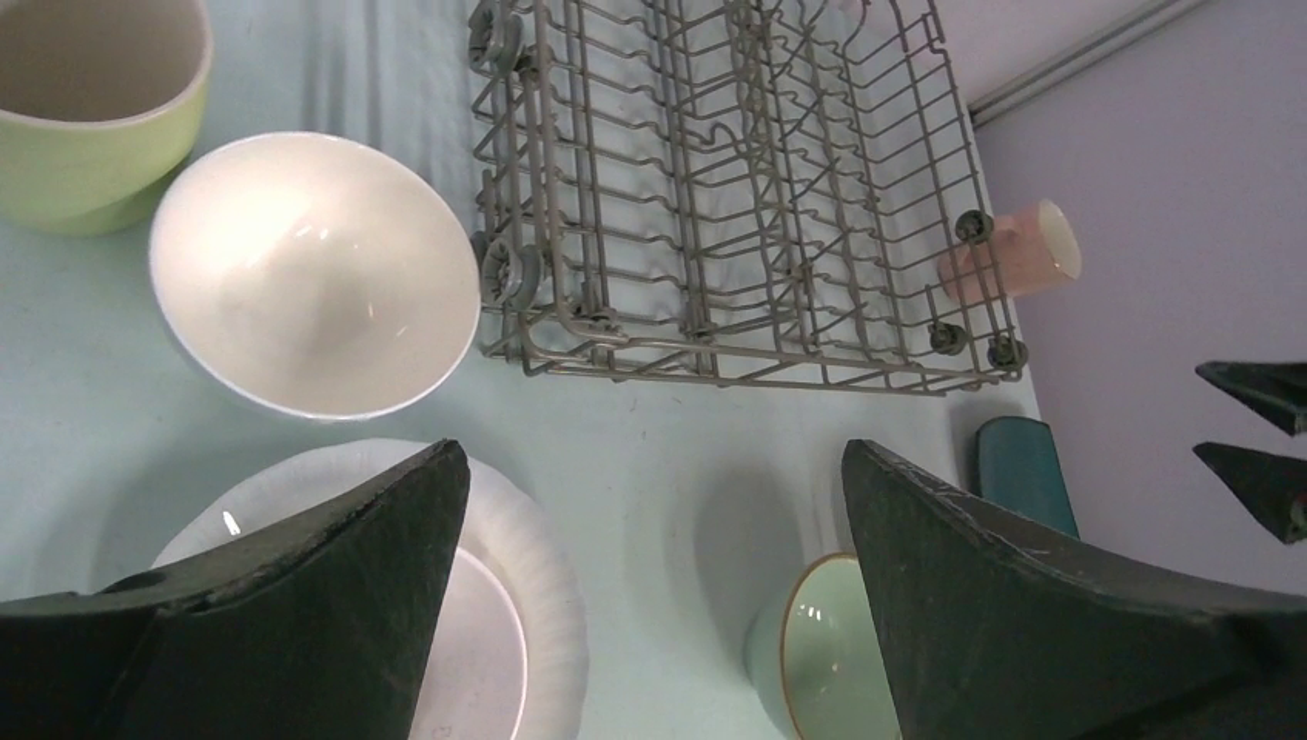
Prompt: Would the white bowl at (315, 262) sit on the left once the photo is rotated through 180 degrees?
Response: No

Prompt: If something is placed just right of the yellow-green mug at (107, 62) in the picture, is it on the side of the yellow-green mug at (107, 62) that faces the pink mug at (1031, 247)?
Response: Yes

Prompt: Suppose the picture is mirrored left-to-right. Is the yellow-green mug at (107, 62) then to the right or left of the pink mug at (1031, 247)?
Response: Right

